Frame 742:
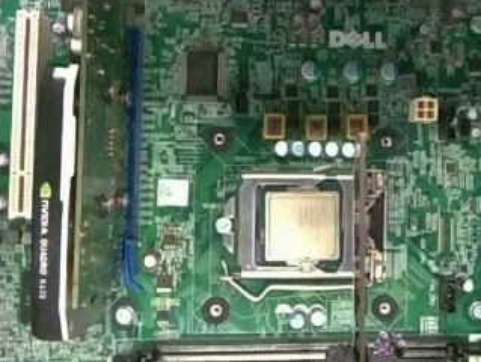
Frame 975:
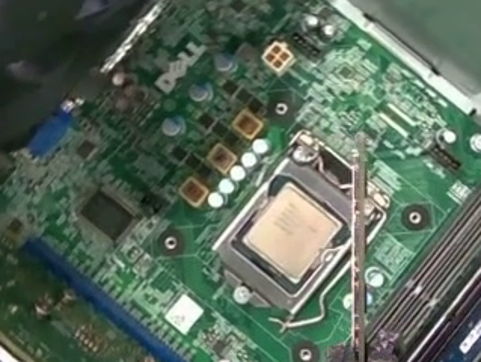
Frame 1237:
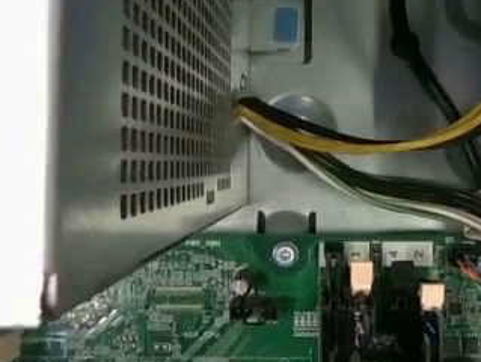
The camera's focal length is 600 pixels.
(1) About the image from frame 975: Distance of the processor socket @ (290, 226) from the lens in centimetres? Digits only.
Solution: 25.4
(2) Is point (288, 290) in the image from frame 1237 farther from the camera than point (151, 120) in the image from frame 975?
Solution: no
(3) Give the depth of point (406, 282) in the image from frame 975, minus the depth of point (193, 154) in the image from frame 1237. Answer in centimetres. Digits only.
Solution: 13.1
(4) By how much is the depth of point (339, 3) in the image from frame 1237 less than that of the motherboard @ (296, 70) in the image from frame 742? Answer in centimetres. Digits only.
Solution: 6.4
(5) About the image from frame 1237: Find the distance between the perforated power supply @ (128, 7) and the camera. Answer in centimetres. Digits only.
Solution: 7.6
